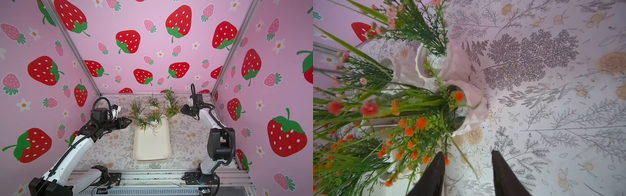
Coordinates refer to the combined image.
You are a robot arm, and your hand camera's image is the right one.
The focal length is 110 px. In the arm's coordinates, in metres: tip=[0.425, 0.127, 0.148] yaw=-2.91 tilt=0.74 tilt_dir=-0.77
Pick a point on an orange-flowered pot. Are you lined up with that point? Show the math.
Orange-flowered pot: pixel (472, 108)
Where the gripper would land if lowered vertically: (497, 133)
Gap right in the image ≈ -0.021 m
Gap up in the image ≈ 0.042 m
Image right, in the arm's axes = (cos(yaw), sin(yaw)) = (cos(-2.91), sin(-2.91)) = (-0.973, -0.230)
Image up, in the arm's axes = (-sin(yaw), cos(yaw)) = (0.230, -0.973)
Move = gap right × image right + gap up × image up = -0.021 × (-0.973, -0.230) + 0.042 × (0.230, -0.973) = (0.030, -0.036) m
Goal = tip + move = (0.425, 0.127) + (0.030, -0.036) = (0.455, 0.091) m
Length of the move = √(0.030² + (-0.036)²) = 0.047 m
Lined up (within 0.02 m)? 0.047 ≥ 0.02, so no
